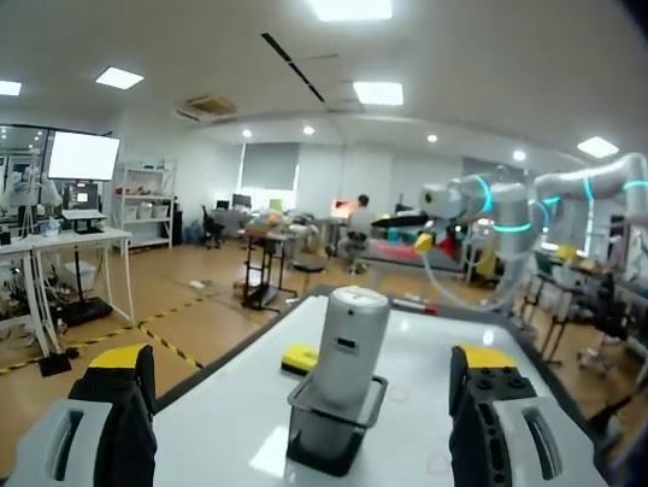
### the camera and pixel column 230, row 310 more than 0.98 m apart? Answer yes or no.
yes

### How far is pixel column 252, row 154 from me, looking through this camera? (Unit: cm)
I'd estimate 550.8 cm.

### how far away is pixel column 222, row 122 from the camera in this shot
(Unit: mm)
Estimated at 4331 mm.

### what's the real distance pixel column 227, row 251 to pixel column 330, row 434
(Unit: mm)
Approximately 4951 mm.

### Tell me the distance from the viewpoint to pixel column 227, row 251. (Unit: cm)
Depth: 474.3 cm.

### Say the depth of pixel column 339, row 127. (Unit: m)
Roughly 4.235 m from the viewpoint.

